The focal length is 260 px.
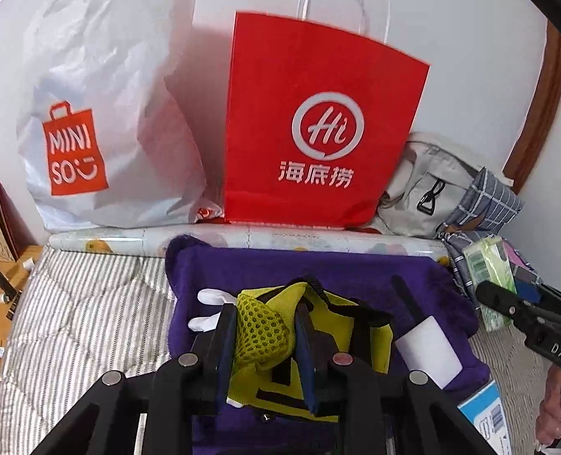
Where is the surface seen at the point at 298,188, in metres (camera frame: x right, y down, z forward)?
(0.023, -0.051, 0.328)

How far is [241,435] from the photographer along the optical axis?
6.37 inches

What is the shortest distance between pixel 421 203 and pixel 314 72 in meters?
0.264

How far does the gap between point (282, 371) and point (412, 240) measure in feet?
1.048

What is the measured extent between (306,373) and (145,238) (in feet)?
0.846

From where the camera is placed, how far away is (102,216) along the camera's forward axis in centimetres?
23.9

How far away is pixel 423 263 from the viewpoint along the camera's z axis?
32.5 centimetres

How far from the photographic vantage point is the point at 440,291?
290 mm

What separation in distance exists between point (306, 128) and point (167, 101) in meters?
0.153

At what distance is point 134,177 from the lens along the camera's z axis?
8.86 inches

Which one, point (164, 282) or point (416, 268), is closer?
point (164, 282)

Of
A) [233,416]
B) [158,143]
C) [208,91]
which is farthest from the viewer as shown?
[208,91]

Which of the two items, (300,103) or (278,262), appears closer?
(300,103)

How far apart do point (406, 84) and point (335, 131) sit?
4.37 inches

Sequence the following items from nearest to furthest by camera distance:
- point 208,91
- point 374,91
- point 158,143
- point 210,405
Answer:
point 210,405 < point 158,143 < point 374,91 < point 208,91

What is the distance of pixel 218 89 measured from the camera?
305 millimetres

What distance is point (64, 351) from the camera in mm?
171

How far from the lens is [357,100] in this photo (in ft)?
0.825

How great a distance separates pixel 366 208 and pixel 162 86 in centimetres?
31.1

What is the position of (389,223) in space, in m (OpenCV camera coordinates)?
(0.191, -0.010, 0.418)

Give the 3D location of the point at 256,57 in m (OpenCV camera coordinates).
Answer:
(-0.020, -0.171, 0.212)

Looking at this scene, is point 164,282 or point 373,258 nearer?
point 164,282

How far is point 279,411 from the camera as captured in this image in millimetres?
93
